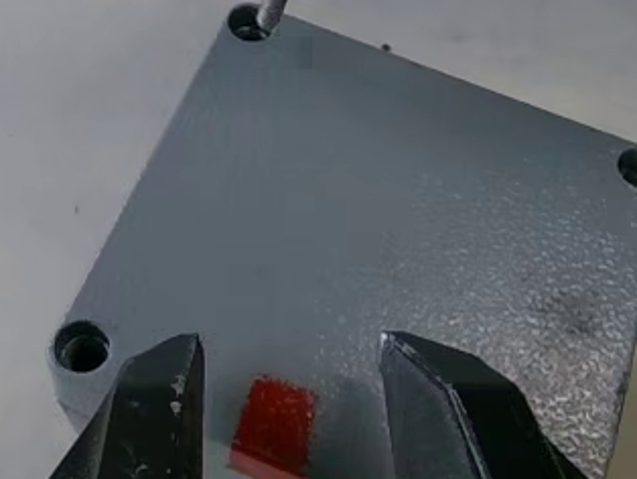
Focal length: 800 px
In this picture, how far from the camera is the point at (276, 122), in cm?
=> Approximately 12.8 cm
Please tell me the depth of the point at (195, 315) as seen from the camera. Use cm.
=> Approximately 11.0 cm
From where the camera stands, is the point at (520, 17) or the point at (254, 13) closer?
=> The point at (254, 13)
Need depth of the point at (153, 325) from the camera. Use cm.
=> Approximately 10.6 cm
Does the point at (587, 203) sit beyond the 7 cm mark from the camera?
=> Yep
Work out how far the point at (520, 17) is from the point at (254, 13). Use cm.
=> Approximately 11.2 cm
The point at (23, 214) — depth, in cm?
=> Approximately 17.3 cm
